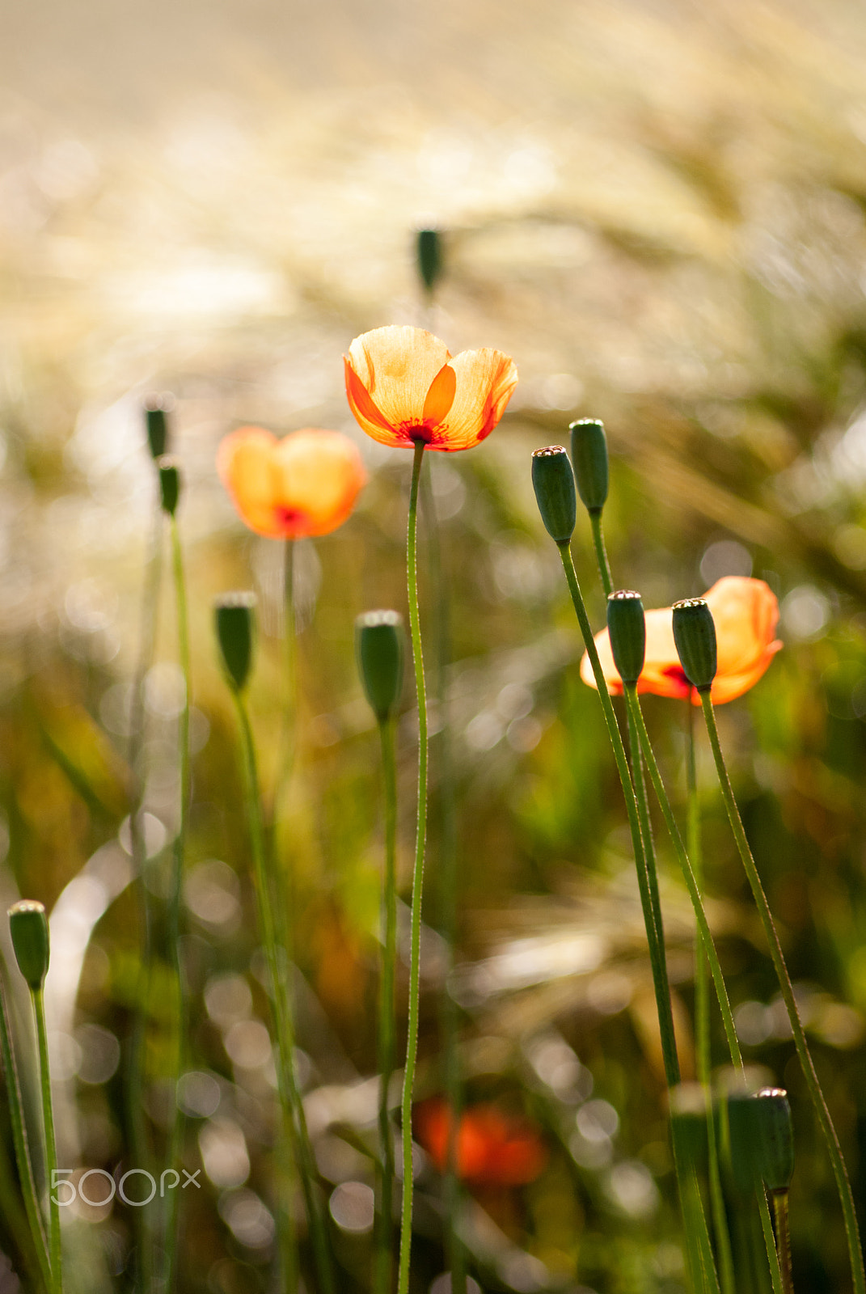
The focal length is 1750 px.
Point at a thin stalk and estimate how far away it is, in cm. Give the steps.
Position in the image: (687, 877)
Edge pixels: (628, 686), (742, 1067)
Span in the image = sqrt((742 - 628)^2 + (1067 - 686)^2) = 398 px
Real span: about 6.6 cm
Distance = focal length * real span / span in the image = 1750 * 6.6 / 398 = 29.0 cm
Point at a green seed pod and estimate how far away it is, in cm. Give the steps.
Position in the image: (379, 659)
Edge pixels: (377, 611), (383, 722)
Span in the image = sqrt((383 - 377)^2 + (722 - 611)^2) = 111 px
Real span: about 2.1 cm
Distance = focal length * real span / span in the image = 1750 * 2.1 / 111 = 33.1 cm
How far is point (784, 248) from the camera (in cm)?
46.5
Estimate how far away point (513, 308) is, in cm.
49.6
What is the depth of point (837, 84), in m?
0.471
